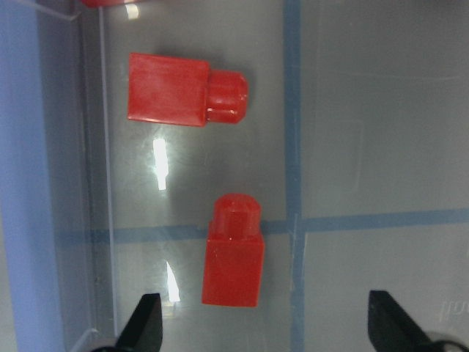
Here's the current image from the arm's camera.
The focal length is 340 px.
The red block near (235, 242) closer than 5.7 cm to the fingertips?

Yes

